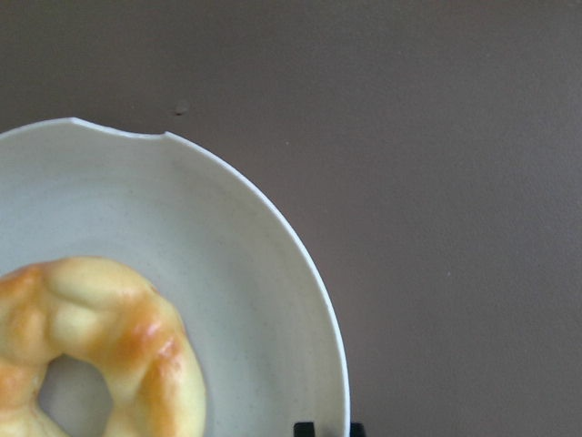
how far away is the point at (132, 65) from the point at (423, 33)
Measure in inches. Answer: I'd say 4.8 inches.
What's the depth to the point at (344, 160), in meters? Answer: 0.166 meters from the camera.
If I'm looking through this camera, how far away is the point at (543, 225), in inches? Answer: Close to 6.1 inches.
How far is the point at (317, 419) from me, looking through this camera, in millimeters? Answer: Estimated at 155 millimeters.
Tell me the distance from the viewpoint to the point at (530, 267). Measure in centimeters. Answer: I'd say 15.4 centimeters.
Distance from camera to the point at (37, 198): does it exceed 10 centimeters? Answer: yes
